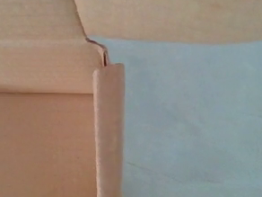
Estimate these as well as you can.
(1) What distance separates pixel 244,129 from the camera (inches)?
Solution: 7.8 inches.
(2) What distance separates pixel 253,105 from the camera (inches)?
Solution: 8.0 inches.
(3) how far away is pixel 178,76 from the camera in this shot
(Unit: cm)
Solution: 21.1 centimetres.
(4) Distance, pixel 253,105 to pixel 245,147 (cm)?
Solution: 2.5 centimetres.
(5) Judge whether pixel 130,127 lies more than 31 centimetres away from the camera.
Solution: No.
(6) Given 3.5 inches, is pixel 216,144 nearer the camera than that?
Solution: No.
